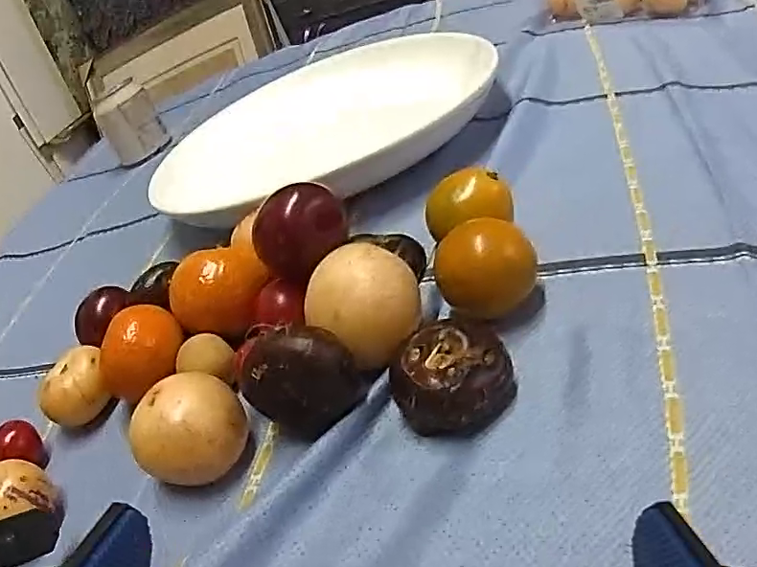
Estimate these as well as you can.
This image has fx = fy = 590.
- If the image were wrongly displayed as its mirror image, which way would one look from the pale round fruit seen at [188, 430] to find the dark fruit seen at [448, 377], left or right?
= left
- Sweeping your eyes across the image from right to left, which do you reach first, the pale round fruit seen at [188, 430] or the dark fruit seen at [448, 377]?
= the dark fruit
